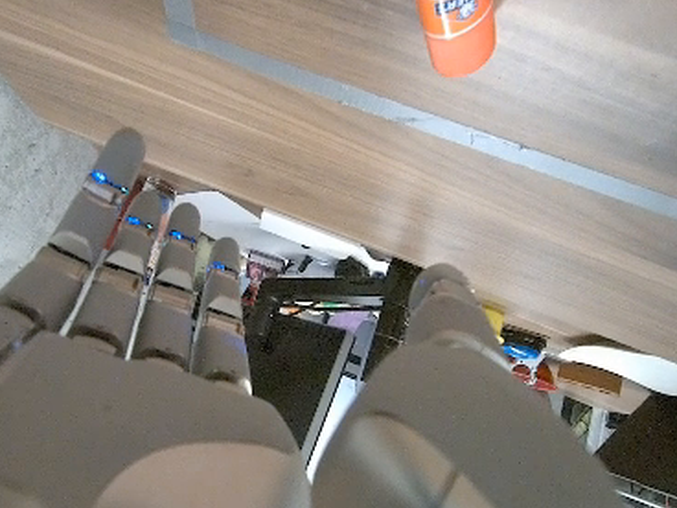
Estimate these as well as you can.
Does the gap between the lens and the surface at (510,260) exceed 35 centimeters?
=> Yes
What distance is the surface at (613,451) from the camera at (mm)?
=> 910 millimeters
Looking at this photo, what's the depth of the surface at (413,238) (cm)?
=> 47 centimeters
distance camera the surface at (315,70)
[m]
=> 0.26 meters
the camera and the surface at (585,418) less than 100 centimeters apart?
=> No
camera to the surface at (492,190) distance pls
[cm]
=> 34 centimeters
